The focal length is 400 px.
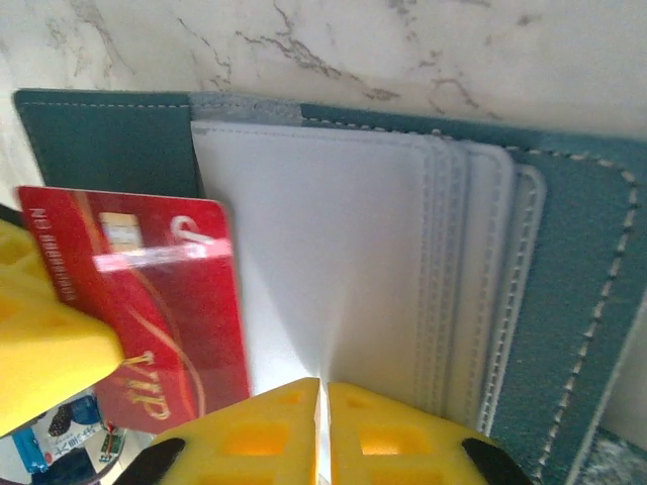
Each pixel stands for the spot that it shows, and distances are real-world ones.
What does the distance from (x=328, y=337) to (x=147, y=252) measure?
47 mm

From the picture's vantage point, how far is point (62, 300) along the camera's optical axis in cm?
10.7

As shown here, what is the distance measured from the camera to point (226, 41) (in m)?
0.094

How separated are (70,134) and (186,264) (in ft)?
0.171

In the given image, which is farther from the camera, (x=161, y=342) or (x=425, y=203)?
(x=161, y=342)

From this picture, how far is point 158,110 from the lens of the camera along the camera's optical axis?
0.094 m

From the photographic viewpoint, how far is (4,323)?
0.322ft

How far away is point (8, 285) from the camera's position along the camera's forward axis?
107mm

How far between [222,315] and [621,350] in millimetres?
80

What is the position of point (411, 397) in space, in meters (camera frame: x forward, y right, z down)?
(0.080, 0.018, 0.031)

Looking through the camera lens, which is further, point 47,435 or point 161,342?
point 47,435

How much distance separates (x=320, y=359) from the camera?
94 millimetres

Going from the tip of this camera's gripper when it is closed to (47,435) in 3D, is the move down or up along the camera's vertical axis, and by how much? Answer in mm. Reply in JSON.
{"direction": "down", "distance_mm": 274}

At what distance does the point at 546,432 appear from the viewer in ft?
0.208

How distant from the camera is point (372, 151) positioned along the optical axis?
66 millimetres

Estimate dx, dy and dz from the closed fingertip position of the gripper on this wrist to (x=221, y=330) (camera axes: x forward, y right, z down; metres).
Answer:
(0.009, -0.027, -0.014)

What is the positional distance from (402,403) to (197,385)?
2.46 inches

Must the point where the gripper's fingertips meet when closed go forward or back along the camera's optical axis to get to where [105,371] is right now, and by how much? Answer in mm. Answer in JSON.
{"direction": "forward", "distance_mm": 18}

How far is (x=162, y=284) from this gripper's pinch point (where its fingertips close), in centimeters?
4.9

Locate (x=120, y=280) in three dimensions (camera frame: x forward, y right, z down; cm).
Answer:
(10.0, -5.1, 0.9)

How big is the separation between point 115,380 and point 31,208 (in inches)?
2.26

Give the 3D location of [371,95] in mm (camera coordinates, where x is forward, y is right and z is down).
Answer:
(68, 8, -26)

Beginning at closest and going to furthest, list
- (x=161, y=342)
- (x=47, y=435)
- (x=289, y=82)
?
(x=289, y=82)
(x=161, y=342)
(x=47, y=435)

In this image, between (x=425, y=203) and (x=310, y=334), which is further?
(x=310, y=334)

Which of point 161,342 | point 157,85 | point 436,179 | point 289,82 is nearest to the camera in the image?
point 436,179

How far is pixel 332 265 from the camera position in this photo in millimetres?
81

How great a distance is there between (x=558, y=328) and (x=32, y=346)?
11.4cm
